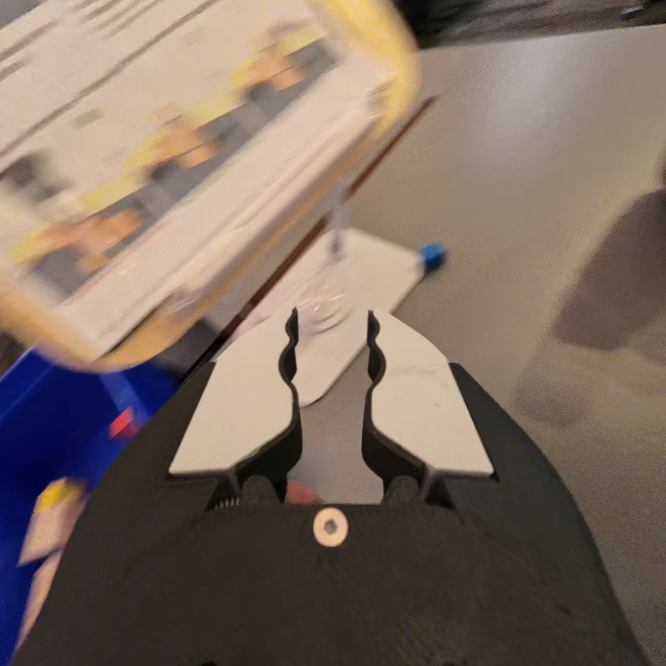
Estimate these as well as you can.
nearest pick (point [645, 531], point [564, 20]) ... point [645, 531]
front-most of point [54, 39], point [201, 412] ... point [201, 412]
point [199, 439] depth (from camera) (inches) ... 2.7
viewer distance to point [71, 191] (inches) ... 6.8
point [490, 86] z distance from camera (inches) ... 17.8
